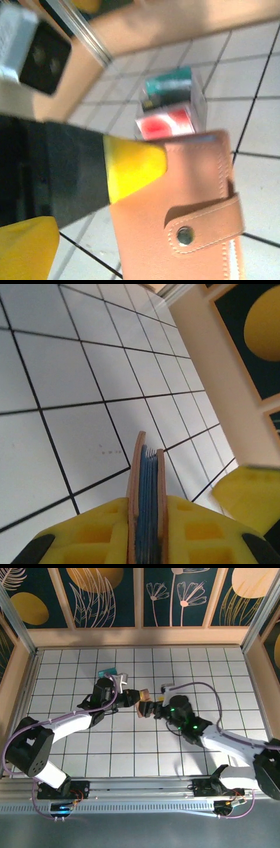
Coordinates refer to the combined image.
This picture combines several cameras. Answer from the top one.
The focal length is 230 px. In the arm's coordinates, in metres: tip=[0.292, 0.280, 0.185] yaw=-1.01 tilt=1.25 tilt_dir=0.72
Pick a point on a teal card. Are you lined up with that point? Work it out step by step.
Teal card: pixel (167, 86)
Spot straight below the gripper: (216, 263)
Error right in the image ≈ -0.053 m
Error up in the image ≈ 0.286 m
Image right, in the arm's axes = (cos(yaw), sin(yaw)) = (cos(-1.01), sin(-1.01)) = (0.532, -0.847)
Image up, in the arm's axes = (-sin(yaw), cos(yaw)) = (0.847, 0.532)
Move = error right * image right + error up * image up = -0.053 * (0.532, -0.847) + 0.286 * (0.847, 0.532) = (0.214, 0.197) m
Goal = tip + move = (0.292, 0.280) + (0.214, 0.197) = (0.506, 0.477) m
Distance to move = sqrt(0.214^2 + 0.197^2) = 0.291 m
Lined up (within 0.02 m)? 0.291 >= 0.02, so no
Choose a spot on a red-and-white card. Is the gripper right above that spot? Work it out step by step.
Red-and-white card: pixel (167, 121)
Spot straight below the gripper: (216, 263)
Error right in the image ≈ -0.065 m
Error up in the image ≈ 0.224 m
Image right, in the arm's axes = (cos(yaw), sin(yaw)) = (cos(-1.01), sin(-1.01)) = (0.532, -0.847)
Image up, in the arm's axes = (-sin(yaw), cos(yaw)) = (0.847, 0.532)
Move = error right * image right + error up * image up = -0.065 * (0.532, -0.847) + 0.224 * (0.847, 0.532) = (0.155, 0.174) m
Goal = tip + move = (0.292, 0.280) + (0.155, 0.174) = (0.447, 0.454) m
Distance to move = sqrt(0.155^2 + 0.174^2) = 0.233 m
Lined up (within 0.02 m)? 0.233 >= 0.02, so no
